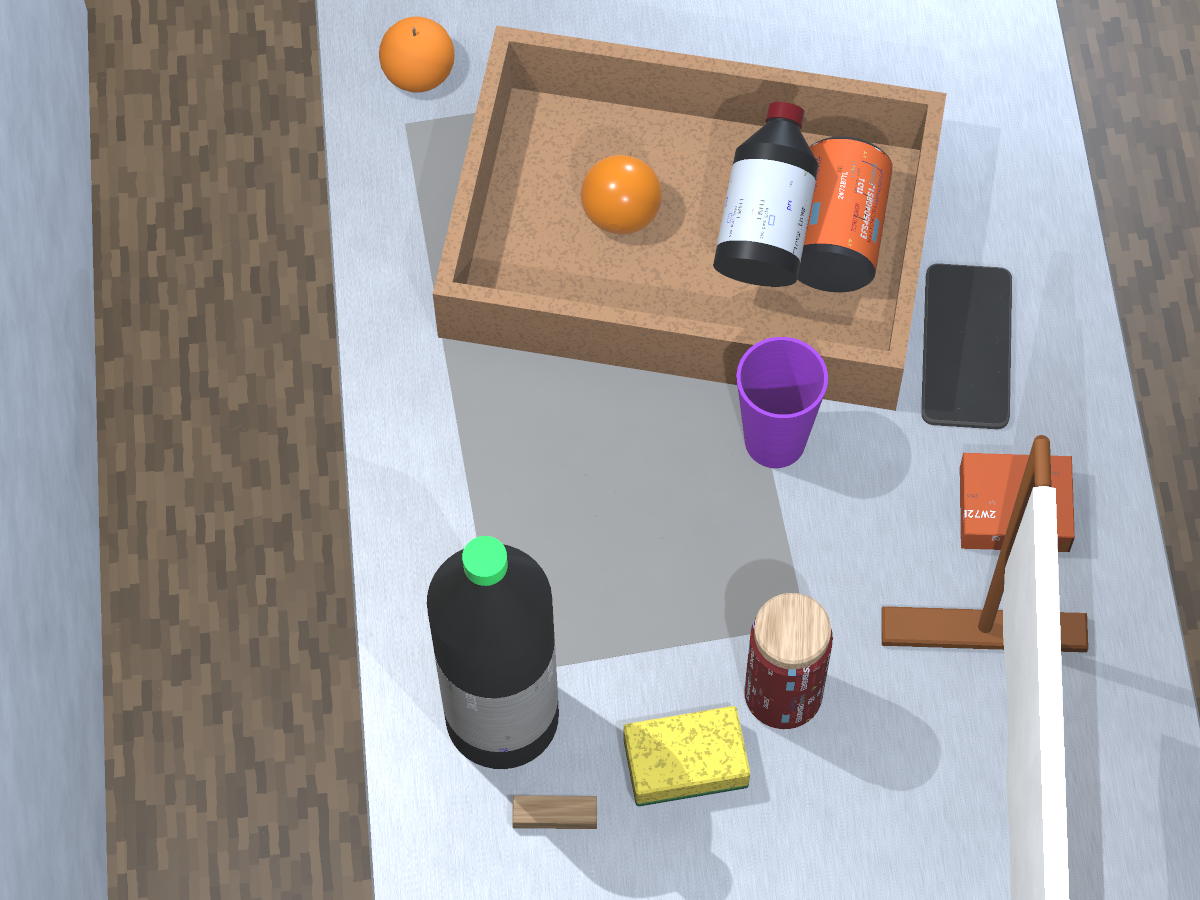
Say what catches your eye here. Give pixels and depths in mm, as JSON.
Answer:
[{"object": "bottle", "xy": [768, 202], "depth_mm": 2267}, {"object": "phone", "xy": [967, 346], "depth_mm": 2334}]

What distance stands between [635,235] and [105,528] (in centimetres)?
87.9

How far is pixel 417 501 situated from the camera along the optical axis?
2.29m

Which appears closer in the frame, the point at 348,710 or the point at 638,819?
the point at 638,819

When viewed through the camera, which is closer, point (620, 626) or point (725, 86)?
point (620, 626)

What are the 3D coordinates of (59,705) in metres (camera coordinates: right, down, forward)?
(-0.503, 0.238, 2.656)

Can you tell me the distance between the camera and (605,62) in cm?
238.8

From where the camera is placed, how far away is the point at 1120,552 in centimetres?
226.4

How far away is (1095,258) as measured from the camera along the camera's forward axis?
2.38 metres

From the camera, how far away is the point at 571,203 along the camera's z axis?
2.40m

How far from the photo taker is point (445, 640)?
1983 mm

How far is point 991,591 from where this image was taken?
215.2 cm

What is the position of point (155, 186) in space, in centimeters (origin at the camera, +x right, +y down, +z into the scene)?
(-49.8, -29.5, 319.8)

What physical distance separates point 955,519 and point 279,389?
103.4 centimetres

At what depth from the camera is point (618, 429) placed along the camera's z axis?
2.31 meters

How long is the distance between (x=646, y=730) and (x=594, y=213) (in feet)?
1.47

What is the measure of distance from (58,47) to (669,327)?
3.445 feet
